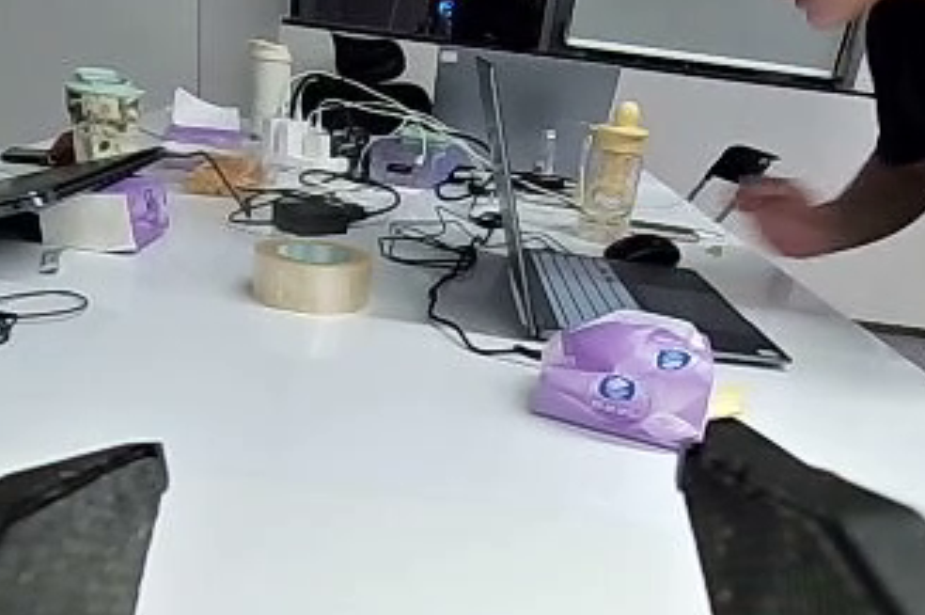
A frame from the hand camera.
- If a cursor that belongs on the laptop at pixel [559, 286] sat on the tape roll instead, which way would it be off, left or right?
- left
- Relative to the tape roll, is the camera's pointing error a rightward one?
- yes
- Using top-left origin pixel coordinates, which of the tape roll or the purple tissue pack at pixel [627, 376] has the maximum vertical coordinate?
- the purple tissue pack
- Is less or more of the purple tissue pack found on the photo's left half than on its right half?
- less
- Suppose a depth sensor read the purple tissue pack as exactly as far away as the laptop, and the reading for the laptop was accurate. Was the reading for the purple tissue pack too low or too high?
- too high
